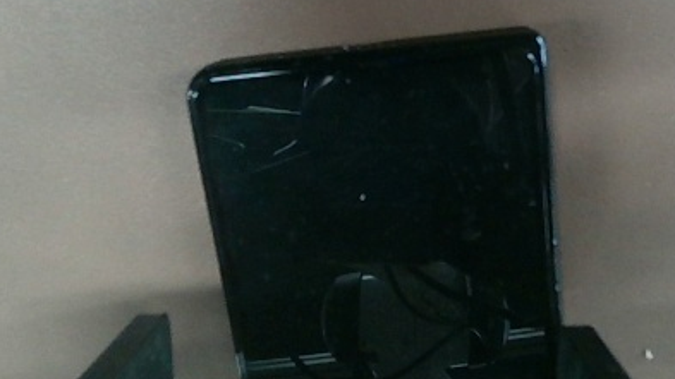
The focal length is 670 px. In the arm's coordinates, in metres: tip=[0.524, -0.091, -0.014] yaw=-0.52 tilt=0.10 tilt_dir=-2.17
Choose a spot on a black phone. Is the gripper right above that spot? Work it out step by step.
Black phone: pixel (375, 175)
Where the gripper would land: (372, 335)
Gap right in the picture ≈ 0.003 m
Gap up in the picture ≈ 0.050 m
Picture right, in the arm's axes = (cos(yaw), sin(yaw)) = (cos(-0.52), sin(-0.52)) = (0.868, -0.497)
Picture up, in the arm's axes = (-sin(yaw), cos(yaw)) = (0.497, 0.868)
Move = gap right × picture right + gap up × picture up = 0.003 × (0.868, -0.497) + 0.050 × (0.497, 0.868) = (0.027, 0.042) m
New position = tip + move = (0.524, -0.091) + (0.027, 0.042) = (0.551, -0.049) m
Length of the move = √(0.027² + 0.042²) = 0.050 m
Lined up (within 0.02 m)? 0.050 ≥ 0.02, so no
